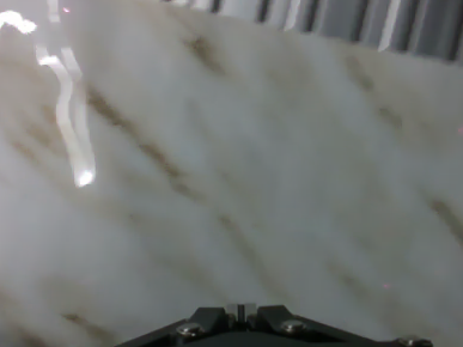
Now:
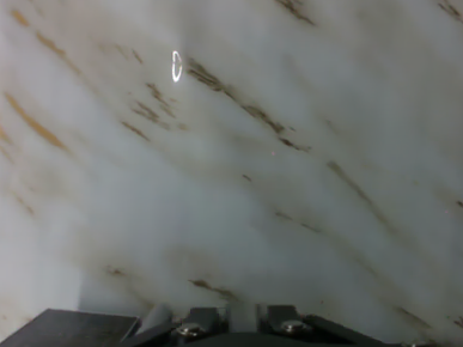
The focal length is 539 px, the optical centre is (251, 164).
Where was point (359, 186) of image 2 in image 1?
[246, 243]
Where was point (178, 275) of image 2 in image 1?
[51, 305]
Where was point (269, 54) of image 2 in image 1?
[174, 96]
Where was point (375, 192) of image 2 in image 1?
[260, 252]
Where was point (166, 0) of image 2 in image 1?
[76, 25]
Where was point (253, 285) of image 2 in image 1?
[124, 326]
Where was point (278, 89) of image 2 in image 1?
[177, 133]
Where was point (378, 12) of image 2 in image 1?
[290, 71]
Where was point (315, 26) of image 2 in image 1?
[224, 75]
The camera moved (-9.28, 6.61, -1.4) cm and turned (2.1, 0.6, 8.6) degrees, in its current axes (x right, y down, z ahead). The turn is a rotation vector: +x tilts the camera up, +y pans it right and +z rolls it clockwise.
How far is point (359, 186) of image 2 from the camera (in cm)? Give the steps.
In image 1: (246, 243)
Lens distortion: small
Without the rotation = (246, 243) rotated by (-2.1, -0.6, -8.6) degrees = (254, 264)
Shift in x = 254 - 359 = -105 px
Pixels from centre = 254 - 251 = 3 px
Depth = (focal length * move right - pixels from centre * move ahead) / shift = (539 * (-9.28) - 3 * (-1.4)) / (-105) = (-5001.92 - (-4.2)) / (-105) = -4997.72 / (-105) = 47.6 cm
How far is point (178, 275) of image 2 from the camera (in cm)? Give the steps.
In image 1: (51, 305)
Lens distortion: small
Without the rotation = (51, 305) rotated by (-2.1, -0.6, -8.6) degrees = (67, 356)
Shift in x = 67 - 178 = -111 px
Pixels from centre = 67 - 251 = -184 px
Depth = (focal length * move right - pixels from centre * move ahead) / shift = (539 * (-9.28) - (-184) * (-1.4)) / (-111) = (-5001.92 - 257.6) / (-111) = -5259.52 / (-111) = 47.4 cm
